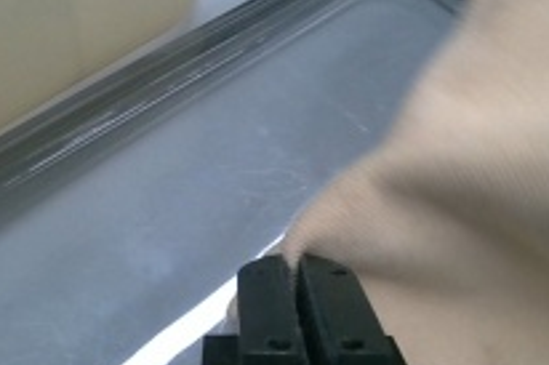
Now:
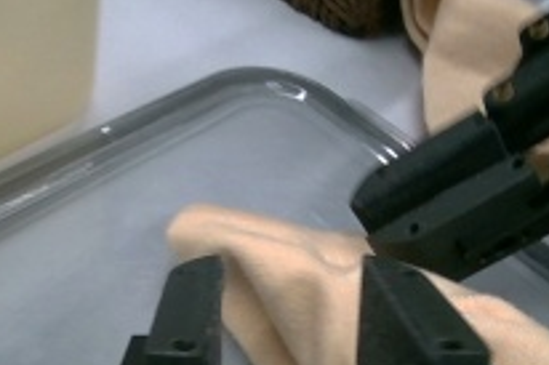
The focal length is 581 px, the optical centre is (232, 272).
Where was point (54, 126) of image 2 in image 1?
[163, 25]
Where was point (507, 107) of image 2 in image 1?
moved
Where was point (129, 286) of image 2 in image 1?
[254, 198]
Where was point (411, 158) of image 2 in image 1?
moved
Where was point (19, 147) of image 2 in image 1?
[129, 49]
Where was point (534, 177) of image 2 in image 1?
moved
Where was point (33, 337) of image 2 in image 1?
[161, 251]
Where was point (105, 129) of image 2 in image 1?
[215, 27]
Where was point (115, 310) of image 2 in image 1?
[242, 224]
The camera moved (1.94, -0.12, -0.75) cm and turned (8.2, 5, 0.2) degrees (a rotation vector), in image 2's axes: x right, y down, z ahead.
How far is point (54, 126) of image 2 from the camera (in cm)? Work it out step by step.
In image 1: (163, 25)
Lens distortion: small
Without the rotation = (163, 25) rotated by (-8.2, -5, -0.2) degrees = (115, 116)
Shift in x = 115 − 54 = 61 px
Pixels from centre = 115 − 232 = -117 px
Depth = (focal length × move right − pixels from centre × move ahead) ÷ shift = (581 × 1.94 − (-117) × (-0.75)) ÷ 61 = (1127.14 − 87.75) ÷ 61 = 1039.39 ÷ 61 = 17.0 cm
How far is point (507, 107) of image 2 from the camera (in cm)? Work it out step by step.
In image 1: it moved, so can't triangulate
Estimated depth ≈ 14.1 cm
